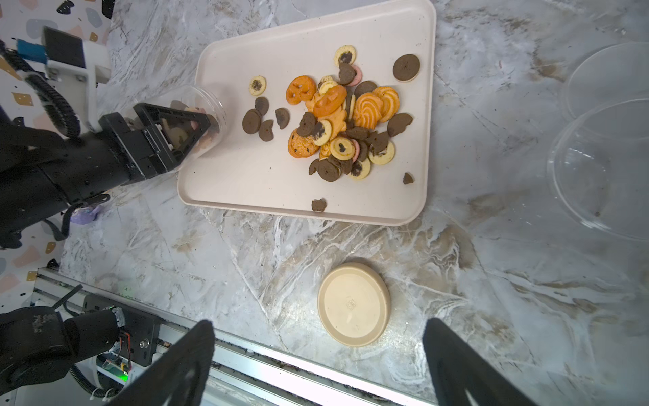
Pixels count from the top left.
### Estimate how far from the lens the cream tray at pixel x=245, y=176 is.
That's 348 mm.

### Estimate how far from the lens the lid at pixel x=353, y=303 is.
That's 255 mm.

### Estimate how far from the lens the surface at x=518, y=329 is.
That's 215 mm.

### Estimate how far from the lens the surface at x=249, y=207 is.
That's 335 mm.

